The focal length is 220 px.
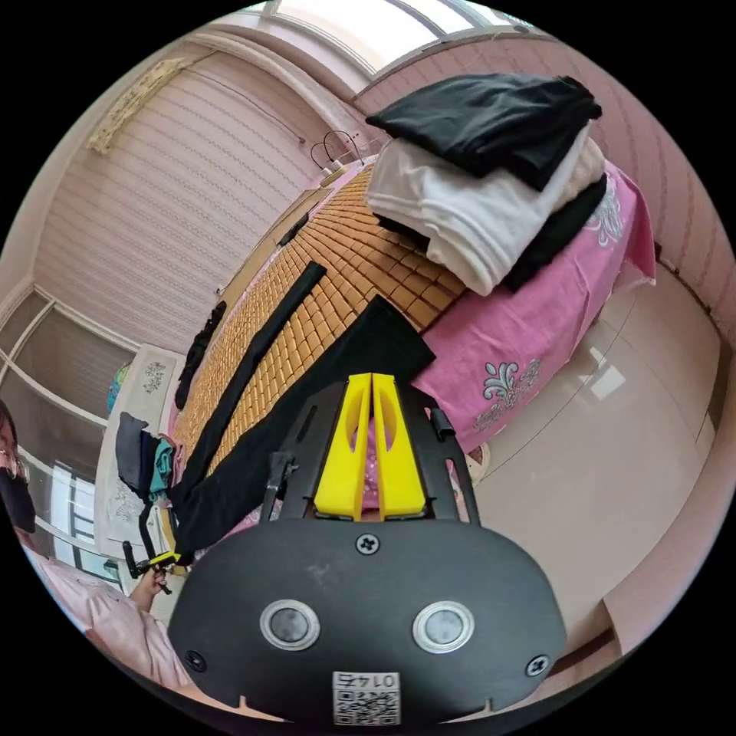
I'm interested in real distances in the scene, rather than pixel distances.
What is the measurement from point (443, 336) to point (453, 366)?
0.035 m

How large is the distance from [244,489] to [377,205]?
51.0 cm

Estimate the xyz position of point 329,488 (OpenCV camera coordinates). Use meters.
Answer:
(-0.012, 0.037, 0.063)

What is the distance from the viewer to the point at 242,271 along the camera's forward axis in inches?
52.44

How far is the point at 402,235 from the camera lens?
0.313 metres

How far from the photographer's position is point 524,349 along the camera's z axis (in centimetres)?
18.7

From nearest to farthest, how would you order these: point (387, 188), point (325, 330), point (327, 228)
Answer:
point (387, 188), point (325, 330), point (327, 228)

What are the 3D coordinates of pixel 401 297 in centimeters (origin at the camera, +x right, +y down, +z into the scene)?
(4.6, -9.9, 26.8)

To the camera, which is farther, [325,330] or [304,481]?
[325,330]

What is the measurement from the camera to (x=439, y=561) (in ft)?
0.124

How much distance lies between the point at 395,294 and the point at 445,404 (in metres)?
0.158

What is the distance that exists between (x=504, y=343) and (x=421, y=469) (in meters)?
0.183

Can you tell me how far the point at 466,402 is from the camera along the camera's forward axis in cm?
20.8

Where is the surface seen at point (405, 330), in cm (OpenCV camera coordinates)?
(4.4, -4.8, 23.7)

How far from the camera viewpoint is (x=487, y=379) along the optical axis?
0.660ft

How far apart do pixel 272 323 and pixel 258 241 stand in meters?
1.648

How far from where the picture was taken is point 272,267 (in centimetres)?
77.0

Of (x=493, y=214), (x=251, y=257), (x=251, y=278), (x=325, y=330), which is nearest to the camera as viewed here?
(x=493, y=214)

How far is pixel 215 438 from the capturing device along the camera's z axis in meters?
0.488

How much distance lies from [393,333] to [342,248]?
31.2 cm

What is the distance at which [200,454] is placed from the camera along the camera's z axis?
52.2 cm

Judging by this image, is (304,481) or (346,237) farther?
(346,237)

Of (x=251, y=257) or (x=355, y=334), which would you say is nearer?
(x=355, y=334)
